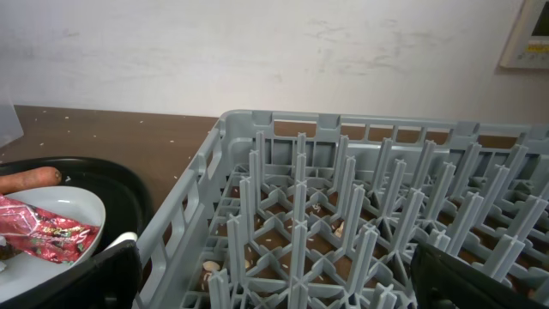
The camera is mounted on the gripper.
fingertips—the red wrapper near (x=40, y=233) distance (inches)?
Answer: Roughly 12.7 in.
